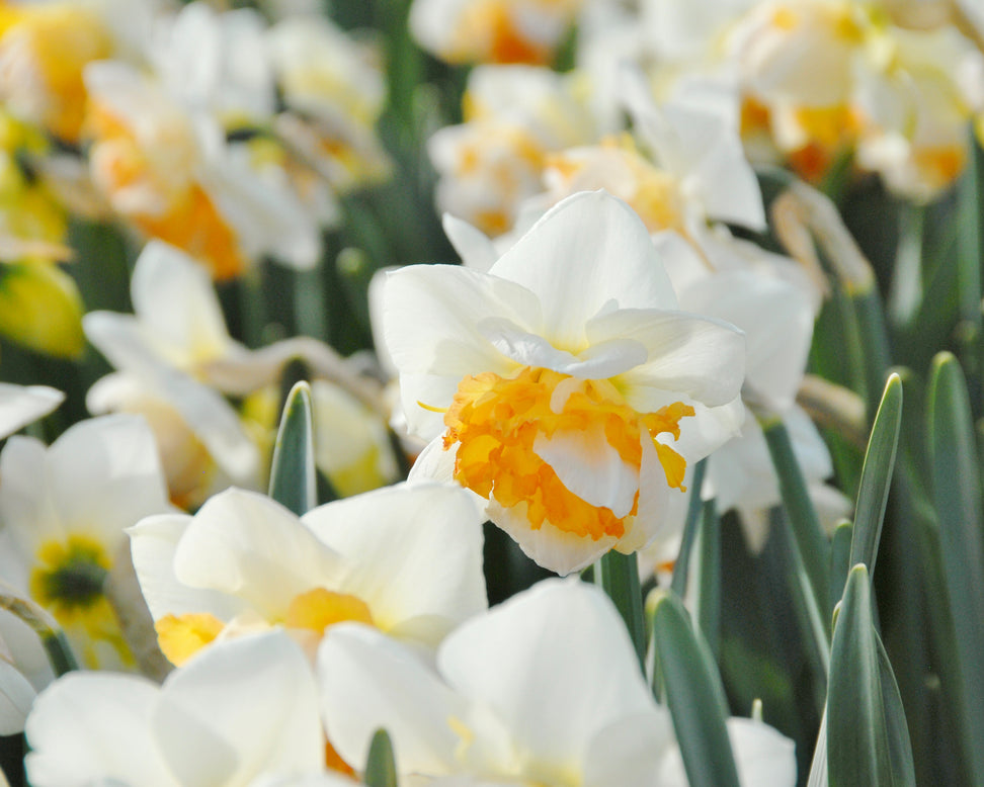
How far away from the viewer does the daffodil petal at pixel (549, 667) sit? Roughly is fine. Around 31 centimetres
Under 20 centimetres from the camera, the yellow frilled center at pixel (549, 413)? Write 1 for yes and 0 for no. 0
Is the curved green leaf at pixel (877, 475) further away from the camera than the point at (699, 123)? Write 1 for yes and 0 for no. 0
If I'm looking through this camera, how far away is the point at (376, 531)? Roughly is fine. Around 35 centimetres
Which one's nearer, the point at (223, 676) or the point at (644, 302)? The point at (223, 676)
What's the 3D distance the daffodil petal at pixel (549, 667) to the curved green leaf at pixel (877, 475)? Roughly is fine. Around 12 centimetres
